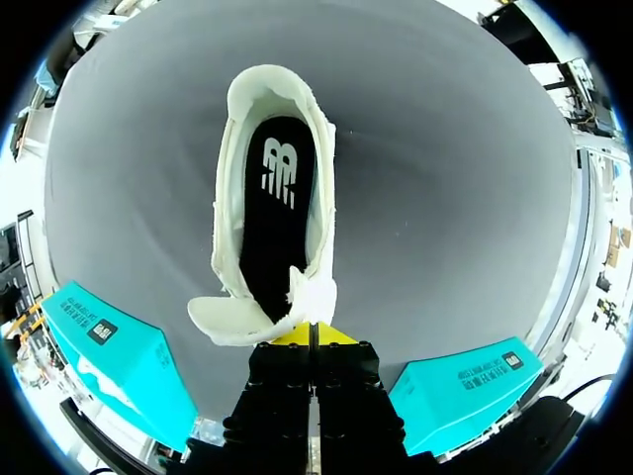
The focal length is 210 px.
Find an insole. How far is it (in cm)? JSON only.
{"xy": [282, 153], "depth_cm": 16.0}
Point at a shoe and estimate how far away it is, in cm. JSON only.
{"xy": [273, 207], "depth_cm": 17.5}
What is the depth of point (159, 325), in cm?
25.3
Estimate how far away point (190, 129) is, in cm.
18.4
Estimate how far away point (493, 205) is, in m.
0.215
